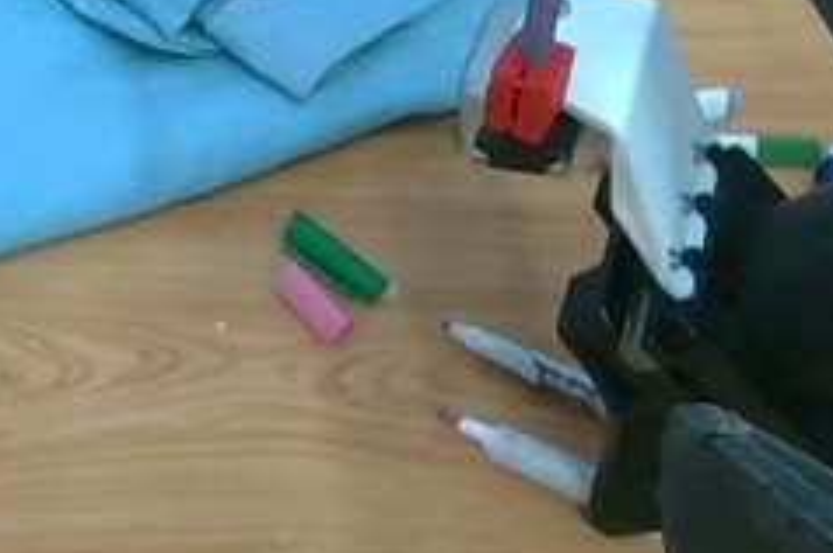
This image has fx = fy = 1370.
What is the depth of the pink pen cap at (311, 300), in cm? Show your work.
Real size ≈ 3.2 cm
Edges: (280, 269), (344, 333)
Size in pixels = √((344 - 280)² + (333 - 269)²) = 91 px
Distance from the camera = focal length × real size / size in pixels = 1370 × 3.2 / 91 = 48.2 cm
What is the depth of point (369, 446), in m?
0.448
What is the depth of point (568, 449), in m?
0.460
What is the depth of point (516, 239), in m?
0.507
